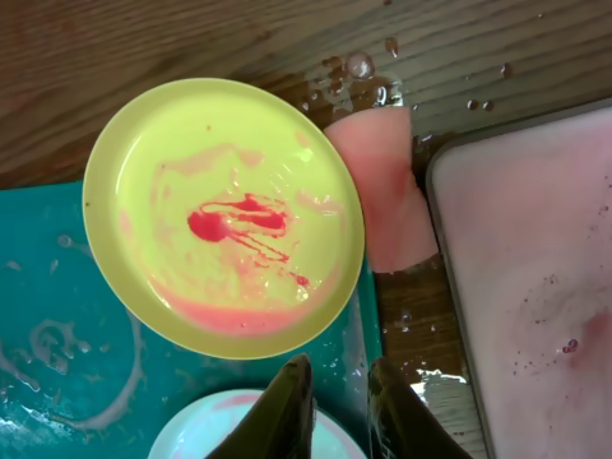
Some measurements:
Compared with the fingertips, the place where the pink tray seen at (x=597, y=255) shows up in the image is higher.
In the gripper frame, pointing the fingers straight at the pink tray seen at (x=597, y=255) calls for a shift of 16.2 centimetres right and 5.3 centimetres down.
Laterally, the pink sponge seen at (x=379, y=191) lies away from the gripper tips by 2.3 centimetres right.
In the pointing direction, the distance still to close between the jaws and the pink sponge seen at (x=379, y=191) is 16.2 centimetres.
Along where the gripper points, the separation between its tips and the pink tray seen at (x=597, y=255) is 15.8 centimetres.
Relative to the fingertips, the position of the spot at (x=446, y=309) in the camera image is higher.
